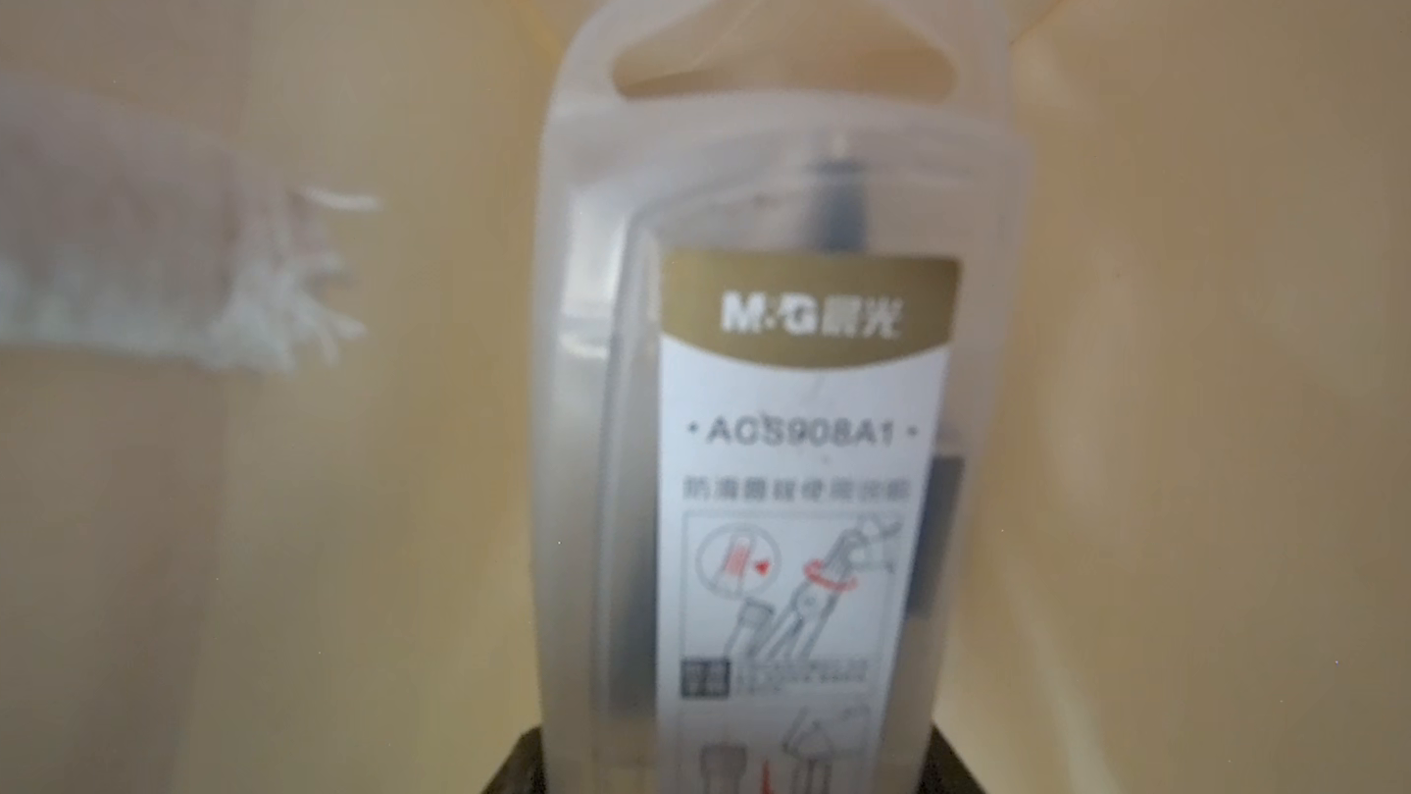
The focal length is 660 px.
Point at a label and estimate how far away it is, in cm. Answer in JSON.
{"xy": [802, 342], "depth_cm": 6.4}
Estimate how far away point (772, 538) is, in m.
0.07
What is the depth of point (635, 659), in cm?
7.4
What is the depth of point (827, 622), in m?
0.07
